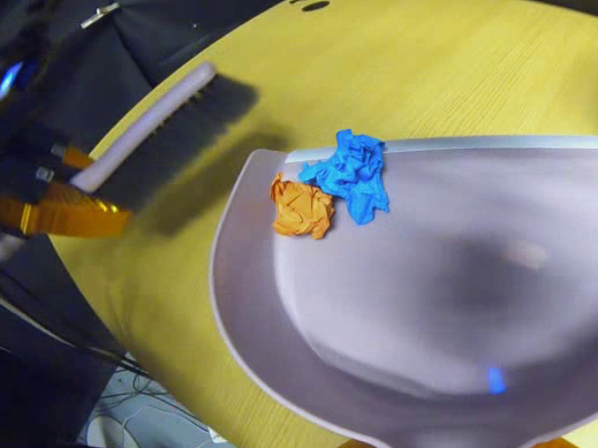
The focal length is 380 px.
For this image, is the camera closer to the spot at column 424, row 40 or not, when compared with the spot at column 528, row 228? Write 1 for yes and 0 for no.
0

Estimate depth: the spot at column 346, row 30. (Unit: mm) A rough figure will do.
It's about 388 mm away.

distance the spot at column 446, row 143 and the spot at column 564, row 332
(Unit: mm) A rough figure will do.
They're about 115 mm apart.

